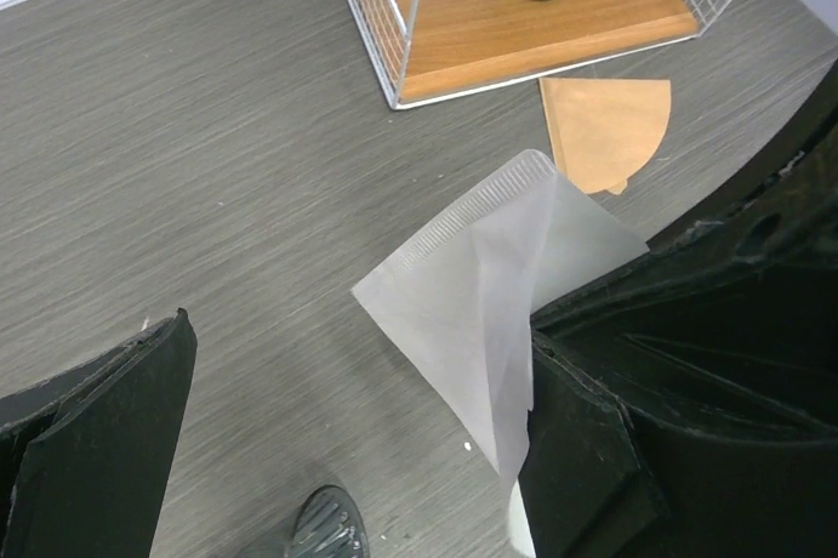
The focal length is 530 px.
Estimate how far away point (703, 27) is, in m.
0.471
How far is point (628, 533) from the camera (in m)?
0.079
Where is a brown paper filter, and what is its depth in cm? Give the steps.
Position in the image: (605, 126)
Opposite edges: (550, 135), (664, 137)
Apparent span = √((664 − 550)² + (137 − 135)²) = 114 px
Actual span ≈ 10.0 cm
Distance from the camera = focal length × actual span / apparent span = 530 × 10.0 / 114 = 46.5 cm
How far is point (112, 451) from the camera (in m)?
0.097
